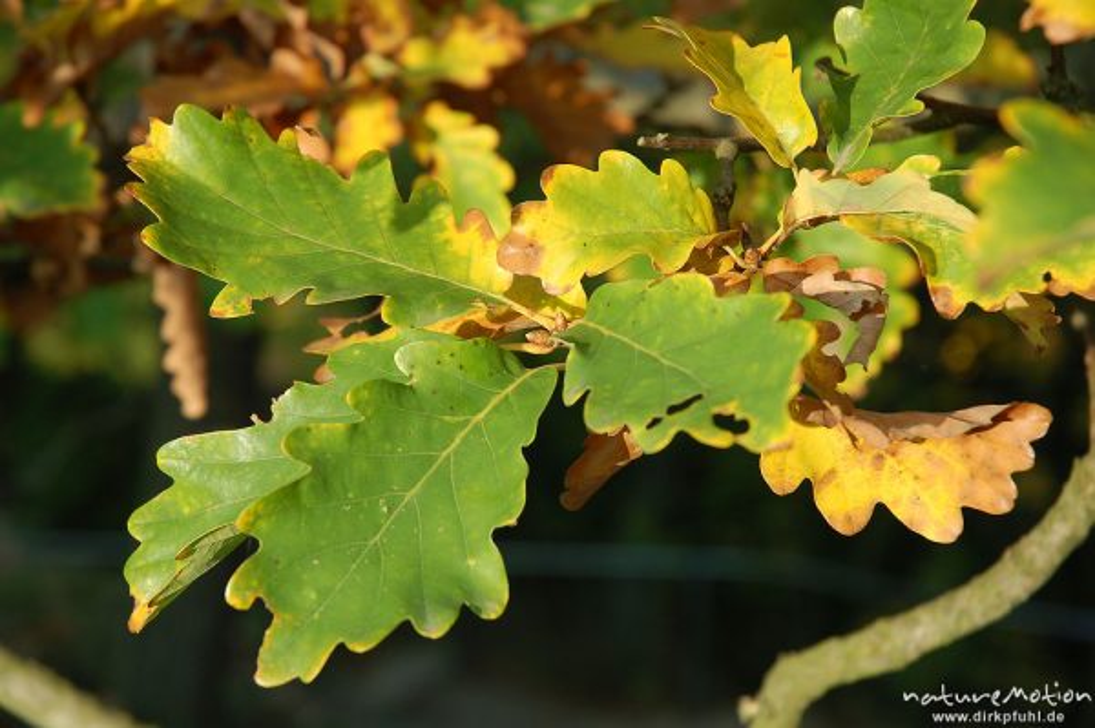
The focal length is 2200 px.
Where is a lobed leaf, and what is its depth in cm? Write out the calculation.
Pixel: (305, 223)
Opposite edges: (130, 165), (506, 285)
Apparent span = √((506 - 130)² + (285 - 165)²) = 395 px
Physical span ≈ 9.7 cm
Distance = focal length · physical span / apparent span = 2200 · 9.7 / 395 = 54.0 cm
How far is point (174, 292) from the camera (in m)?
0.80
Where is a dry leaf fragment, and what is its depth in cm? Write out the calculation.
Pixel: (907, 464)
Opposite edges: (761, 468), (1032, 457)
Apparent span = √((1032 - 761)² + (468 - 457)²) = 271 px
Physical span ≈ 6.6 cm
Distance = focal length · physical span / apparent span = 2200 · 6.6 / 271 = 53.6 cm
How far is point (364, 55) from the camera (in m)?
0.79
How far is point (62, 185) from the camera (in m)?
0.77
